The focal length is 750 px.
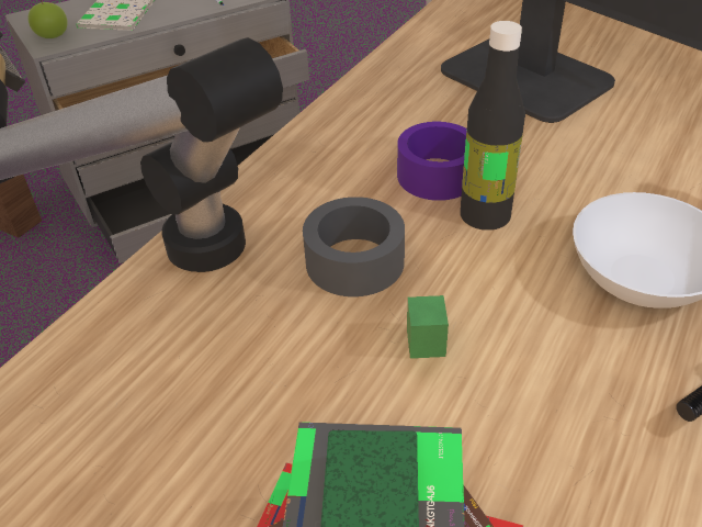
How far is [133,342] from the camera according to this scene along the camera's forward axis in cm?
74.9

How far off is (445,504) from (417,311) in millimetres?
253

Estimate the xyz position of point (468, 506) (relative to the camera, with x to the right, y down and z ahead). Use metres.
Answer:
(0.085, 0.175, 0.539)

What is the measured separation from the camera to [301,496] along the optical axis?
1.583 feet

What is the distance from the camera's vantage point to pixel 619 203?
815mm

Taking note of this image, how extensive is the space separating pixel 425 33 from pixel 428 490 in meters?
0.911

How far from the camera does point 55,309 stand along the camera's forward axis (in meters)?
1.829

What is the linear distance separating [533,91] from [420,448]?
0.702 meters

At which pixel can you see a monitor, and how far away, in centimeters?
(570,77), 108.9 centimeters

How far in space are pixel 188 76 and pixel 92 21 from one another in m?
1.383

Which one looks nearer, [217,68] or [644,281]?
[217,68]

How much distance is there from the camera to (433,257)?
0.825 meters

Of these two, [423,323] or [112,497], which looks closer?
[112,497]

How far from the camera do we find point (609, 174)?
0.929 meters

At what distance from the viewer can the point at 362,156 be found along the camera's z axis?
972 mm

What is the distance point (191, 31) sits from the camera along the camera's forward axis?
6.104 ft

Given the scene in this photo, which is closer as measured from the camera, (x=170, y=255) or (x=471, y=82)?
(x=170, y=255)

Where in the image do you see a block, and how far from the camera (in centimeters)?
(427, 326), 69.0 centimeters

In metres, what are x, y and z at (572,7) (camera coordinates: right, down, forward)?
(0.384, -0.445, 1.289)
